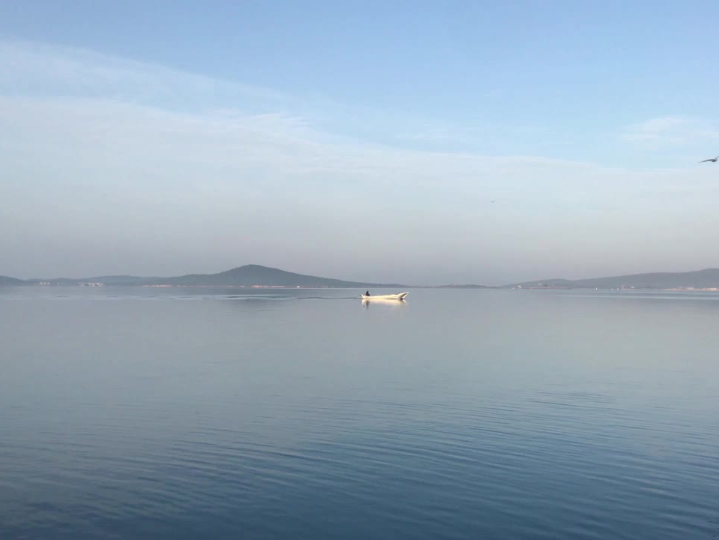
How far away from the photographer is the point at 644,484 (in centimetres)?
1144

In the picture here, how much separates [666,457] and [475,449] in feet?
12.0

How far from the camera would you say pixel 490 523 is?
977 cm

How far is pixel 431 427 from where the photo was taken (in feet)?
53.3

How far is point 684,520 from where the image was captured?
9.77 metres

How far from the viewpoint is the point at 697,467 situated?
12.6 metres

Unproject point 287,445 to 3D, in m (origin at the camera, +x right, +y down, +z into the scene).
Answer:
(-1.44, 3.57, 14.47)

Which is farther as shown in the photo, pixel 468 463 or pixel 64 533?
pixel 468 463

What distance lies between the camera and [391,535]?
9.40 metres

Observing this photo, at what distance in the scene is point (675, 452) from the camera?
45.2 feet

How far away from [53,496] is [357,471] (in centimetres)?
484

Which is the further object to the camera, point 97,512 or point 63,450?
point 63,450

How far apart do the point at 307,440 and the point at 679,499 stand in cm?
740

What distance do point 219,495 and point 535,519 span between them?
479 cm

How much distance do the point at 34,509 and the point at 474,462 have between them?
7.28 meters

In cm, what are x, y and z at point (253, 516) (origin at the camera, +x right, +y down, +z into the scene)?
(-150, 350, 1015)

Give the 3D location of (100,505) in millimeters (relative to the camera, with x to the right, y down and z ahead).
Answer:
(-3789, 3462, 10604)

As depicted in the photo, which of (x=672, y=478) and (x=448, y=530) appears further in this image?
(x=672, y=478)

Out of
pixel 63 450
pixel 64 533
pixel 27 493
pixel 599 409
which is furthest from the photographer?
pixel 599 409

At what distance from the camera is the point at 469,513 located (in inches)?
401

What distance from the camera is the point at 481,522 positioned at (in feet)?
32.1

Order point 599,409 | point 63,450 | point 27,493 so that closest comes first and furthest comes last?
point 27,493 < point 63,450 < point 599,409

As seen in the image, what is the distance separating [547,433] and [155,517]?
897 centimetres
